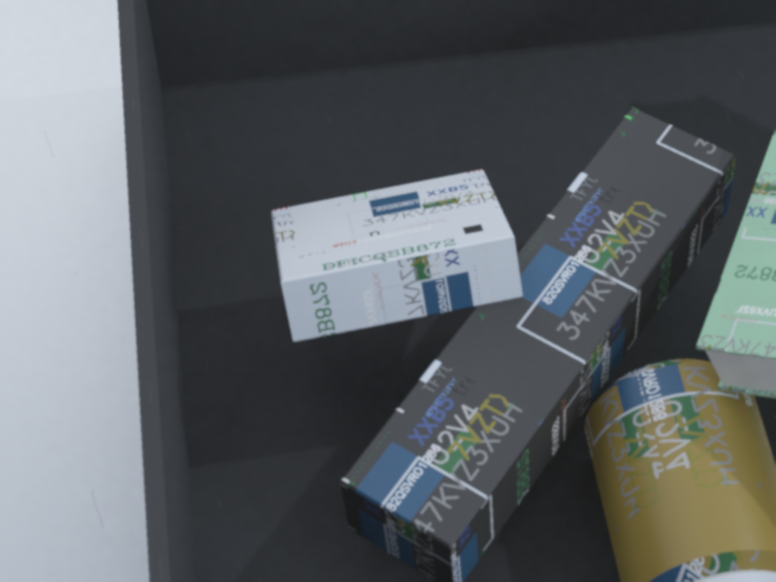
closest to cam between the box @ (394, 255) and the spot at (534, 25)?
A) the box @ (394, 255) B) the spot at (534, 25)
A

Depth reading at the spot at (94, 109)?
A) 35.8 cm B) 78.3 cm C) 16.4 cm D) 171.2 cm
B

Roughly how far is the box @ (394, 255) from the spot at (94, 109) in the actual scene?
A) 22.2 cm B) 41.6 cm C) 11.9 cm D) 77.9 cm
A

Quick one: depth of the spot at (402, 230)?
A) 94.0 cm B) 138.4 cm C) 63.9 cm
C

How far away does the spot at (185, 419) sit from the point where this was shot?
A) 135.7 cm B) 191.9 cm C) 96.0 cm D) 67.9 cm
D

